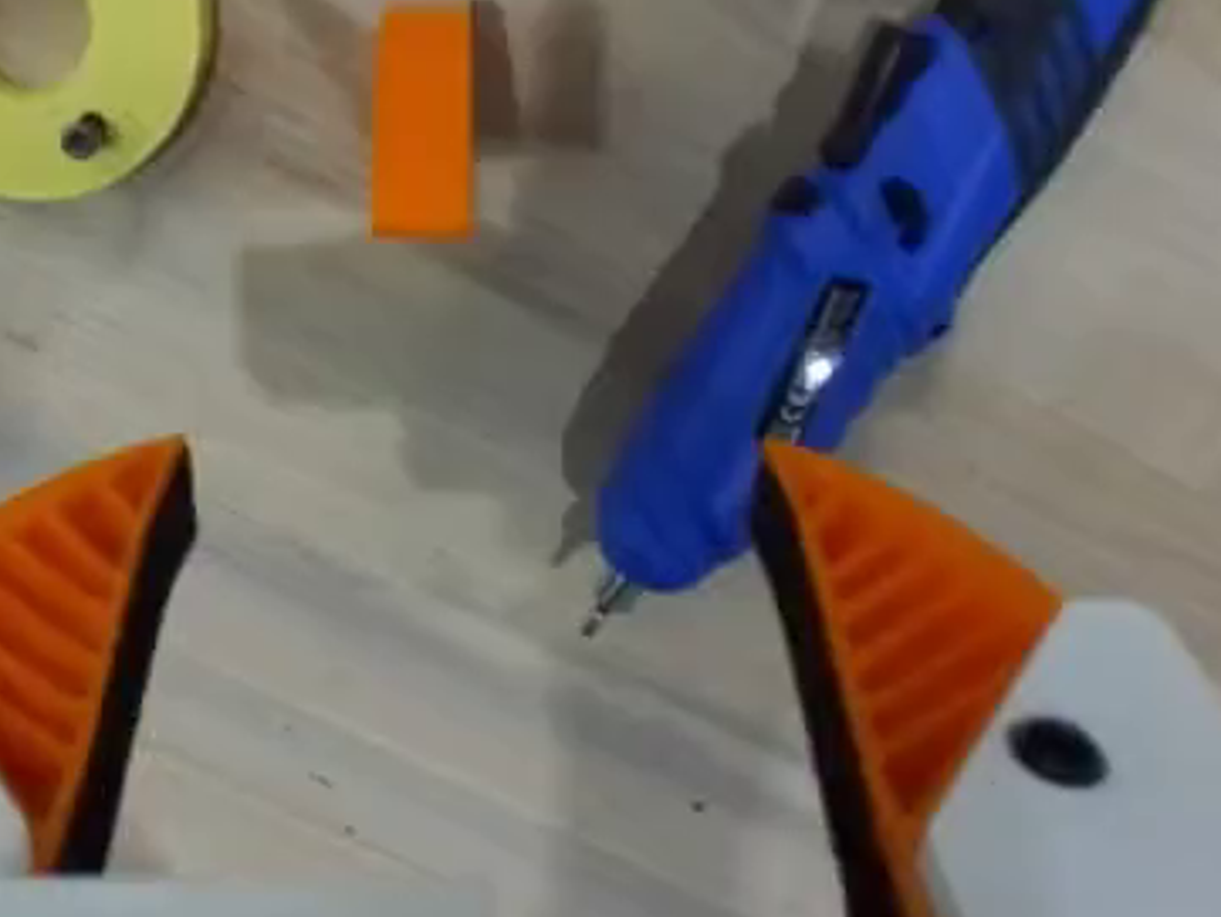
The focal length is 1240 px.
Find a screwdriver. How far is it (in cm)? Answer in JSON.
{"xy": [884, 238], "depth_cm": 28.9}
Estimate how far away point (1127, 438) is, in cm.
35.1
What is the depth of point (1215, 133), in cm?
32.0
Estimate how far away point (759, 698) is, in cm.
38.5
